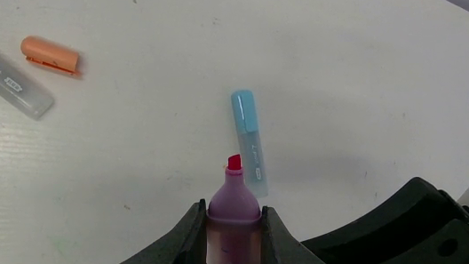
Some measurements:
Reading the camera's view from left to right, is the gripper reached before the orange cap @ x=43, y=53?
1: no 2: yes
1
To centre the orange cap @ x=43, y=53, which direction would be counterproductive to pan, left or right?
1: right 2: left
1
